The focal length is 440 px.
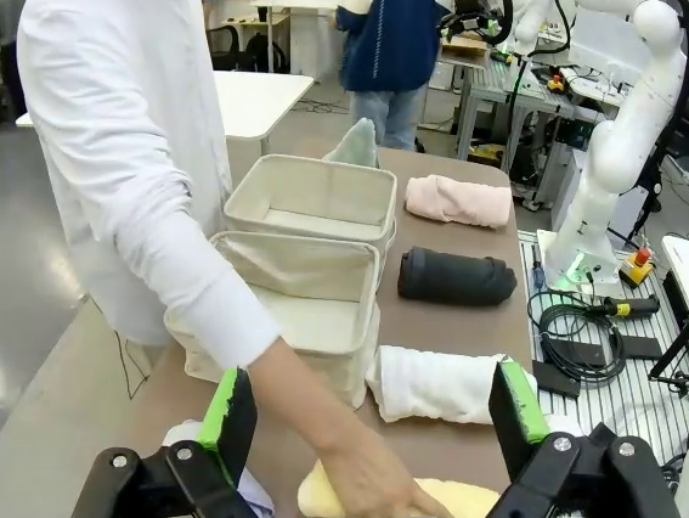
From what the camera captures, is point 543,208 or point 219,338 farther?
point 543,208

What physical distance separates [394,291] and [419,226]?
0.686 ft

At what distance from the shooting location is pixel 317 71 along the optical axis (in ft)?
12.708

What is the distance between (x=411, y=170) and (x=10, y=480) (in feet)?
5.801

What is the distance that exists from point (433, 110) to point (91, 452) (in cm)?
325.2

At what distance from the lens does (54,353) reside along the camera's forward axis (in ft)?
5.189

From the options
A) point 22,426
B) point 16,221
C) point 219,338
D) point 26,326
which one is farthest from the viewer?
point 16,221

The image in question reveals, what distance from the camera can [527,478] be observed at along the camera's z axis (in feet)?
0.269

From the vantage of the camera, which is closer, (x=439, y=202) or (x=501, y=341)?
(x=501, y=341)

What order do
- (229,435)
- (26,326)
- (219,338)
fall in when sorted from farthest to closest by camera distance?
(26,326)
(219,338)
(229,435)

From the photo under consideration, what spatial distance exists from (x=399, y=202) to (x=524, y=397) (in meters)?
0.914

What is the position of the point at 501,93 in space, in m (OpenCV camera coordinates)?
(0.804, -0.859, 2.068)

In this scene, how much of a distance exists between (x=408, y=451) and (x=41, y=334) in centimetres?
183.3

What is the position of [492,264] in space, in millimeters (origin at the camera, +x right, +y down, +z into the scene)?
(262, 10, 752)

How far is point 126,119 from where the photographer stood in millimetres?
411

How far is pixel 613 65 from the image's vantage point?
1893 mm

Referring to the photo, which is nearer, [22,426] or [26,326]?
[22,426]

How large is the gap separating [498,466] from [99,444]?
1.398 meters

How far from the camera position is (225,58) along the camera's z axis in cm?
357.8

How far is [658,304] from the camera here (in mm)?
938

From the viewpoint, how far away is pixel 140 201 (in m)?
0.404

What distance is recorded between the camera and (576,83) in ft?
6.915

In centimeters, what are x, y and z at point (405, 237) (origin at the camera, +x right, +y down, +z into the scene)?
(12.6, -4.4, 91.2)
